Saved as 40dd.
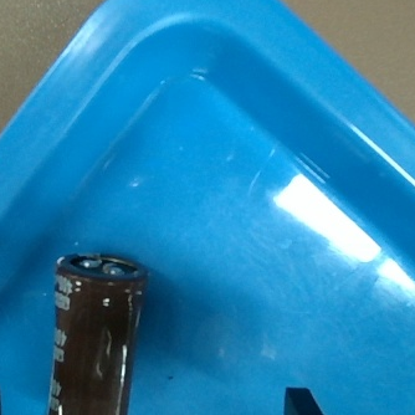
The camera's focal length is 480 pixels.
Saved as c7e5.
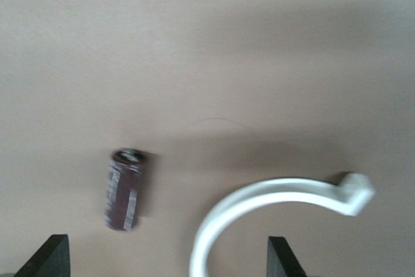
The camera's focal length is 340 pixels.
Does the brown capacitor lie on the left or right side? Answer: Left
